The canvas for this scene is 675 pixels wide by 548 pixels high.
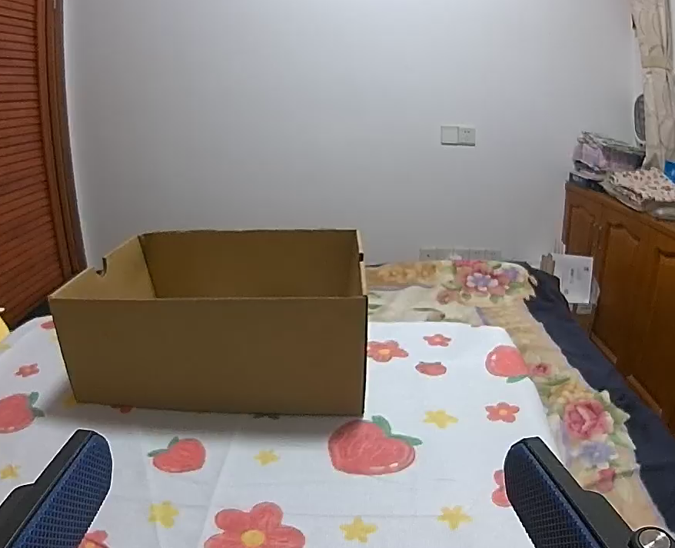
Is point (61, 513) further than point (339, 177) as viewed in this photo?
No

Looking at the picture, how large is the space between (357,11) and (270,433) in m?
2.075

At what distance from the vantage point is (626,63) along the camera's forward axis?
6.462 feet

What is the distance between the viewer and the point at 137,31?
77.59 inches

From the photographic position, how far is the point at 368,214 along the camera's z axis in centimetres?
229.6

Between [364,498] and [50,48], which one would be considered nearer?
[364,498]

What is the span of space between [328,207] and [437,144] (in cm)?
61.0

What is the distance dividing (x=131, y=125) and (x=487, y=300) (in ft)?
6.102

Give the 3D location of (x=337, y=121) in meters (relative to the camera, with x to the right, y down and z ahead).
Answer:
(0.004, -0.716, 2.144)

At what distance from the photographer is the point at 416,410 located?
0.441 metres

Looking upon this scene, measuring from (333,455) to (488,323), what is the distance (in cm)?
92.8

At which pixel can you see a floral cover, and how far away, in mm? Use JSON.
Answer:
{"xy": [513, 290], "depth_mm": 1413}

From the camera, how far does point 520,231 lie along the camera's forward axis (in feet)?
7.564

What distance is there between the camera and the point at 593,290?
75.44 inches

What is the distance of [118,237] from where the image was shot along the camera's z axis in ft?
7.657

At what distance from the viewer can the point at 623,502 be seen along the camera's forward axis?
585 millimetres

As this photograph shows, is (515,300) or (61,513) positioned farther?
(515,300)

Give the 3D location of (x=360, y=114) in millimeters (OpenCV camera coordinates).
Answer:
(112, -747, 2130)
